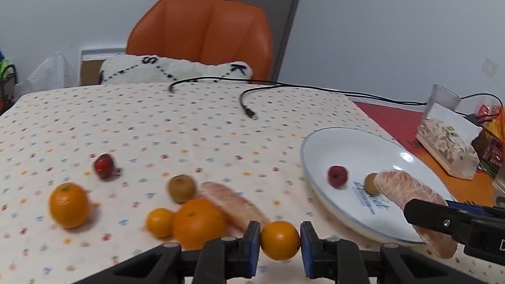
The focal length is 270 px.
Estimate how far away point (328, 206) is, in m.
0.24
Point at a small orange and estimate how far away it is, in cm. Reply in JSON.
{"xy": [69, 204], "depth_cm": 16.1}
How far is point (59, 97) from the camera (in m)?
0.33
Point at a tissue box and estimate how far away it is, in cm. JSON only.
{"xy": [456, 155], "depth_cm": 42.6}
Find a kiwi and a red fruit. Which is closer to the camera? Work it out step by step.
Kiwi: at (182, 187), depth ≈ 22.5 cm
Red fruit: at (337, 173), depth ≈ 29.9 cm
Depths: 22.5 < 29.9
Closer: kiwi
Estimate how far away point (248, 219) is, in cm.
20.9
